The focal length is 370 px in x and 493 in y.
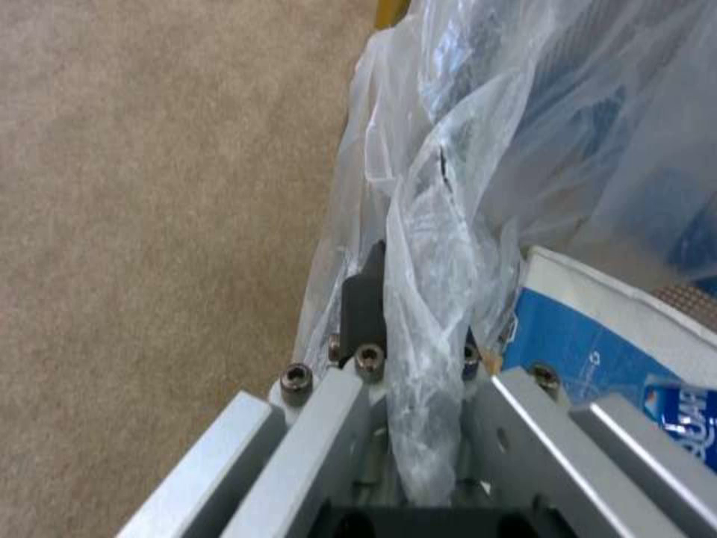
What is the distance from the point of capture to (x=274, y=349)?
409 millimetres

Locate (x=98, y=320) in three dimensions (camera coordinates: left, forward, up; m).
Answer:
(0.280, 0.390, -0.038)

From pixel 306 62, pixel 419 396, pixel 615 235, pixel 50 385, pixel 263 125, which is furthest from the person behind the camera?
pixel 306 62

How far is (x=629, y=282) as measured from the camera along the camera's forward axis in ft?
0.722

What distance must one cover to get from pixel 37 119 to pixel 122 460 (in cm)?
38.7

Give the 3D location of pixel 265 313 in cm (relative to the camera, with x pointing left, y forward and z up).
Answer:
(10.9, 42.5, -3.5)

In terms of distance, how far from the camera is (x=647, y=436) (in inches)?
2.89

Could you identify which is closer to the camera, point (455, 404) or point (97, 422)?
point (455, 404)

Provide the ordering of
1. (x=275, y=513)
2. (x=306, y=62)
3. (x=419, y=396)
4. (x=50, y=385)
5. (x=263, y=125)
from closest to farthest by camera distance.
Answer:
1. (x=275, y=513)
2. (x=419, y=396)
3. (x=50, y=385)
4. (x=263, y=125)
5. (x=306, y=62)

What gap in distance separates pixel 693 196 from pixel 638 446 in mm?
165

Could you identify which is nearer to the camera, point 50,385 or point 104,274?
point 50,385

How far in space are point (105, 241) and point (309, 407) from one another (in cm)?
45.6

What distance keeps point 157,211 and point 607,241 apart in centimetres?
47.2

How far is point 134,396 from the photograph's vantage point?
1.196 feet

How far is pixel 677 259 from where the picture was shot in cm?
20.2

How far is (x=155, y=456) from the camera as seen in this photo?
34.6 cm

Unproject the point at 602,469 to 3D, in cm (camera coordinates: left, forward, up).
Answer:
(-4.4, 6.6, -2.7)

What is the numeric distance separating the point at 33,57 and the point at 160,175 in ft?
0.873

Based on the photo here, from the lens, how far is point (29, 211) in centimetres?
43.1

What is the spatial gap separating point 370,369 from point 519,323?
166mm

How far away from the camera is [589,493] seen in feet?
0.205

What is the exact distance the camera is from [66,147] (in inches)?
18.78

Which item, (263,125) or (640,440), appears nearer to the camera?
(640,440)
